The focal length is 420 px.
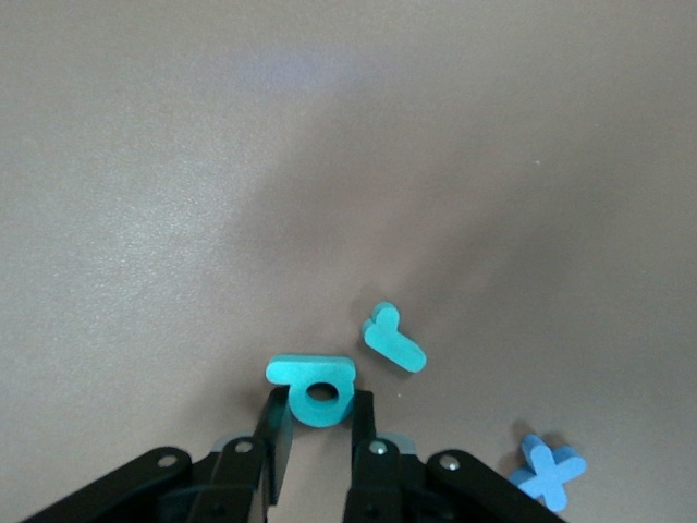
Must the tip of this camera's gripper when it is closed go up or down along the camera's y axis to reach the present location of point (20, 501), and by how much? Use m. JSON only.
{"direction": "down", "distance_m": 0.028}

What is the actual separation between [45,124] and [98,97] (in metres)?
0.020

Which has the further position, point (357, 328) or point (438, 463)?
point (357, 328)

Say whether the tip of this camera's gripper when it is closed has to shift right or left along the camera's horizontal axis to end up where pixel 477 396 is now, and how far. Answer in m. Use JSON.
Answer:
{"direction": "right", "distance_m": 0.060}

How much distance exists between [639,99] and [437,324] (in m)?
0.113

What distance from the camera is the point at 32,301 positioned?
147mm

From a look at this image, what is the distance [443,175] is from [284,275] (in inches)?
2.68

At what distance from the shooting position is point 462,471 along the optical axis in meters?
0.105

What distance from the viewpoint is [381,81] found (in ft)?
0.486

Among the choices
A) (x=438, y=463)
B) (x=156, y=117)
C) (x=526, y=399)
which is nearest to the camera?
(x=438, y=463)

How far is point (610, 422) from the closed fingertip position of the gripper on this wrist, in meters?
0.116

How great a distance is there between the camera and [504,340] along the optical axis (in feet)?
0.531

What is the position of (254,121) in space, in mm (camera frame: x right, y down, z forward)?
(-34, -49, 146)

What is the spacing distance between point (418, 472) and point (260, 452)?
1.72 inches

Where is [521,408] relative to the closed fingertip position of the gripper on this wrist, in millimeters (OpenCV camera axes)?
(78, -3, 2)

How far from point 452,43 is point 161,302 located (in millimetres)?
139

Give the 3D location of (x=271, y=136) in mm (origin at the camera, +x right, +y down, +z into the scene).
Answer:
(-28, -44, 147)

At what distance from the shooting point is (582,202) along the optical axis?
0.158m

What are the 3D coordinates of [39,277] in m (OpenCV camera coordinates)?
(-0.110, 0.005, 0.147)

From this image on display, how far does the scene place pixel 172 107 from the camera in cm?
14.4

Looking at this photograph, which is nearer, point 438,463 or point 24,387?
point 438,463

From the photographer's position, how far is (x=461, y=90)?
15.0 centimetres

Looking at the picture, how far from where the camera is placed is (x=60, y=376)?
0.151 metres

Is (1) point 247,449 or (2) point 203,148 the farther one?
(2) point 203,148

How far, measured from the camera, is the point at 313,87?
147 millimetres

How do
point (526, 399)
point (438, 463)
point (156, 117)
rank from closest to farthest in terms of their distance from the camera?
point (438, 463) → point (156, 117) → point (526, 399)

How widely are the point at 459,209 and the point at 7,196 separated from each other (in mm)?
158
